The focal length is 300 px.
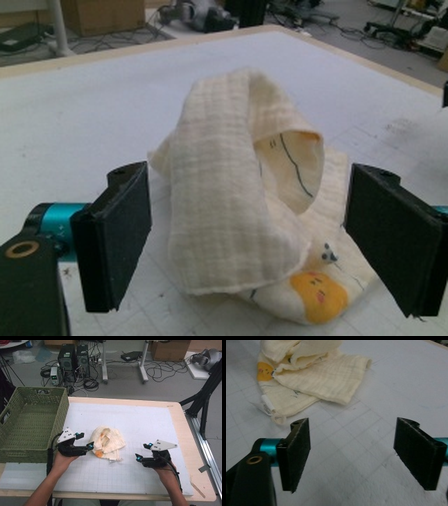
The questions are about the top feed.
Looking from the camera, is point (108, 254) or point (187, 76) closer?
point (108, 254)

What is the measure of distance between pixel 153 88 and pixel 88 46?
1.99 meters

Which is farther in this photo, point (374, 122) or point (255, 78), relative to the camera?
point (374, 122)

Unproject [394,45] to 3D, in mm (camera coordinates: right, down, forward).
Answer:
(1650, -1190, 2959)

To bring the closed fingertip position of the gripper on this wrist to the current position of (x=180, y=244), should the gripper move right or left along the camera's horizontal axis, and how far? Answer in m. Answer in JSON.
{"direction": "left", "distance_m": 0.027}

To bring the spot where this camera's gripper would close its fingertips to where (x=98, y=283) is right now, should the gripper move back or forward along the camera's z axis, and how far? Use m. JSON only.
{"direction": "back", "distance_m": 0.045}

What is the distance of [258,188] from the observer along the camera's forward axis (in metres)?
0.14

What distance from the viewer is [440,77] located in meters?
2.44

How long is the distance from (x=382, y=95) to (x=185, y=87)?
10.32 inches

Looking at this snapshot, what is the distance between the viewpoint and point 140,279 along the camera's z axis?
0.17m

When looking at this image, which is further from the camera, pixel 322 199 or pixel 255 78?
pixel 322 199

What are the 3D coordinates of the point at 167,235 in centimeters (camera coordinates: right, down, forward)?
(-3.6, 4.2, 18.9)

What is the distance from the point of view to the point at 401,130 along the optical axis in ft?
1.11

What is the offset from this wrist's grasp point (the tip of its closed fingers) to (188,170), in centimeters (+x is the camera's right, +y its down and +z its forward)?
(-2.5, -0.6, 3.1)

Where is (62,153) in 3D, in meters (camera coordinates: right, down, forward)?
(-0.125, -0.011, 0.232)

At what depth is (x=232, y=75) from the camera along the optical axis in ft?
0.55

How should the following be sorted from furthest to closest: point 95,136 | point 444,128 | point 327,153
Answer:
1. point 444,128
2. point 327,153
3. point 95,136

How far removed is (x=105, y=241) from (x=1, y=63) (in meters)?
2.08

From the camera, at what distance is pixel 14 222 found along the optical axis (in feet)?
0.59

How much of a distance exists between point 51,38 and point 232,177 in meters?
2.29

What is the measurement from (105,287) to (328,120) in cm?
30.9

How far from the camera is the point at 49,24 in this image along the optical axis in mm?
1990

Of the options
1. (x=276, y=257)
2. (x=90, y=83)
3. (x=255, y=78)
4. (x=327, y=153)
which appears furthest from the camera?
(x=90, y=83)

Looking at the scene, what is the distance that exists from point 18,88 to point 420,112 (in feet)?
1.50

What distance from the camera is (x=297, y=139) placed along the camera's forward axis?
18.5cm

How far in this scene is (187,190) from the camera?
0.467ft

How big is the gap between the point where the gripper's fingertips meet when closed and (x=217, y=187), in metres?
0.03
